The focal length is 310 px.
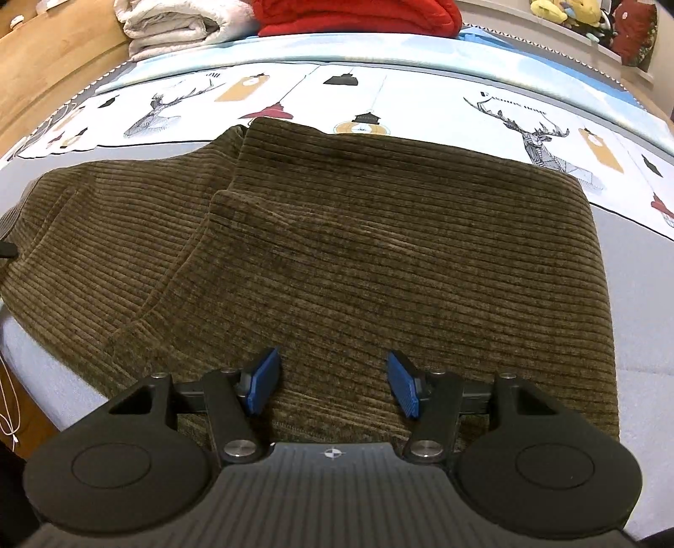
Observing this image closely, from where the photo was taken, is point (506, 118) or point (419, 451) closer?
point (419, 451)

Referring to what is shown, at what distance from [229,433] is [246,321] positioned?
4.77 inches

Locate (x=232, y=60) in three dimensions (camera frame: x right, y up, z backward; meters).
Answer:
(-0.235, 0.511, -0.567)

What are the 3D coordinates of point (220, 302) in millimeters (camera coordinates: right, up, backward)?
(-71, -12, -187)

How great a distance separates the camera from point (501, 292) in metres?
0.174

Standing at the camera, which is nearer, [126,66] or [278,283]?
[278,283]

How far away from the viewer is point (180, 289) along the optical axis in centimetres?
19.2

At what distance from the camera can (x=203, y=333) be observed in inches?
6.97

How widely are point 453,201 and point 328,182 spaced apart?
0.092 m

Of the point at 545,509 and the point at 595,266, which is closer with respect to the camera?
the point at 545,509

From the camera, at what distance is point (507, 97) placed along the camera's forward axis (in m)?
0.427

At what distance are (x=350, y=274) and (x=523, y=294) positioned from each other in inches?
4.34

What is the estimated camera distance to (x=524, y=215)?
0.193 metres

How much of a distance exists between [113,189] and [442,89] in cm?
49.7

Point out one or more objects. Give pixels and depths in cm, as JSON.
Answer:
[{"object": "deer-printed white bedcover", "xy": [421, 89], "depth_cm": 42.7}, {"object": "pants", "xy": [379, 253], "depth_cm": 19.5}]

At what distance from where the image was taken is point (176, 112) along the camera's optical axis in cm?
42.9

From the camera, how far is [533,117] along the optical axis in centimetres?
38.5

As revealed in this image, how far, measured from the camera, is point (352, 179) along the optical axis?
226mm
